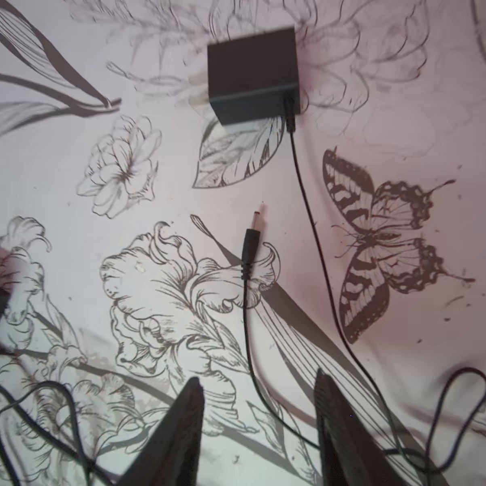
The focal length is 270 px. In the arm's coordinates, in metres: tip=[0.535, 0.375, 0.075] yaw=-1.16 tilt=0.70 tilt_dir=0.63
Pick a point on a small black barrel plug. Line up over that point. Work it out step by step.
Small black barrel plug: at (252, 244)
Spot straight below the gripper: (273, 360)
Offset right in the image ≈ -0.011 m
Offset up in the image ≈ 0.058 m
Image right, in the arm's axes = (cos(yaw), sin(yaw)) = (cos(-1.16), sin(-1.16)) = (0.399, -0.917)
Image up, in the arm's axes = (-sin(yaw), cos(yaw)) = (0.917, 0.399)
Move = offset right · image right + offset up · image up = -0.011 · (0.399, -0.917) + 0.058 · (0.917, 0.399) = (0.049, 0.033) m
New position = tip + move = (0.535, 0.375) + (0.049, 0.033) = (0.584, 0.408) m
Distance to move = √(0.049² + 0.033²) = 0.059 m
Lined up already (within 0.02 m)? 0.059 ≥ 0.02, so no
